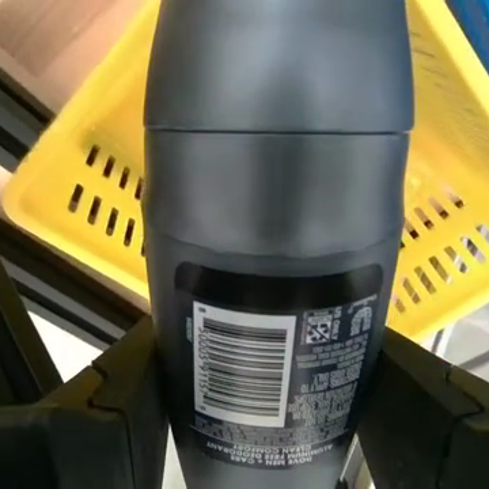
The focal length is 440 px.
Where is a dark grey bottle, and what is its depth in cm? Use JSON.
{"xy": [275, 204], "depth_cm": 6.4}
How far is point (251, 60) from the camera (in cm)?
5.9
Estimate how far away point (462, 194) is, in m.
0.168
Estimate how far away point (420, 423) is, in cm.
6.5
